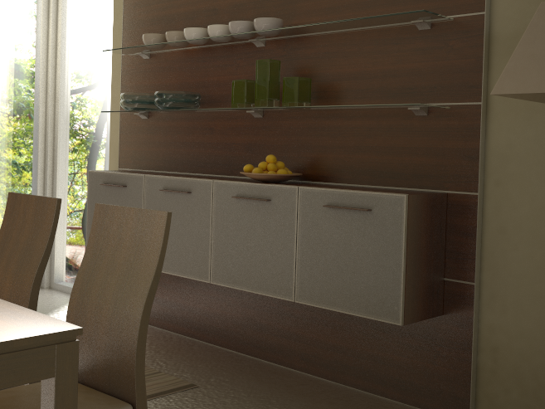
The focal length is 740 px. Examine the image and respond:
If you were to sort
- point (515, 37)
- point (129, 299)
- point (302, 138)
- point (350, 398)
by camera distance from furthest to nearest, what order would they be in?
point (302, 138) → point (350, 398) → point (515, 37) → point (129, 299)

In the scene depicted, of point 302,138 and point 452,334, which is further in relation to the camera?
point 302,138

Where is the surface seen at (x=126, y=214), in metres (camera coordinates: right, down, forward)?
(-0.45, 0.03, 2.28)

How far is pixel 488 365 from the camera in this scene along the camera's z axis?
3.37 m

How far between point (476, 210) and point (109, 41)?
3.31m

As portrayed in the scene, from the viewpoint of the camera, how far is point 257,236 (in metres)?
3.80

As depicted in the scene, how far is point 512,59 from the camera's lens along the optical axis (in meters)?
2.70

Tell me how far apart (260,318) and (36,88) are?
2989 millimetres

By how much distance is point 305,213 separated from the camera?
3570mm

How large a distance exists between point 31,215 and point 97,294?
553 mm

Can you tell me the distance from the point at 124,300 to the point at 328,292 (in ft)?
4.91

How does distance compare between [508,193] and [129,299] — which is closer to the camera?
[129,299]

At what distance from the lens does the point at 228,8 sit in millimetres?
4386

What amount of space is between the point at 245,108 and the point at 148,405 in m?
1.59

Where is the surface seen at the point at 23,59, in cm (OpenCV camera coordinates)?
(-202, -118, 586)

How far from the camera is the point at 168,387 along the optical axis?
373cm

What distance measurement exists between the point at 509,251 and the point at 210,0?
2.38m

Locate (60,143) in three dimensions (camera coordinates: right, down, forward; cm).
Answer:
(-175, -50, 601)

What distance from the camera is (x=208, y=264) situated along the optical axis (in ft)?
13.3

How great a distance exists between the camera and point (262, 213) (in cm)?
377

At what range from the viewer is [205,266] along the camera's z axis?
408cm

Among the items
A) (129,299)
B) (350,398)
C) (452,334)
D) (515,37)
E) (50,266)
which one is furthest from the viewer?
(50,266)

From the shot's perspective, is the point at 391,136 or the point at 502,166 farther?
the point at 391,136
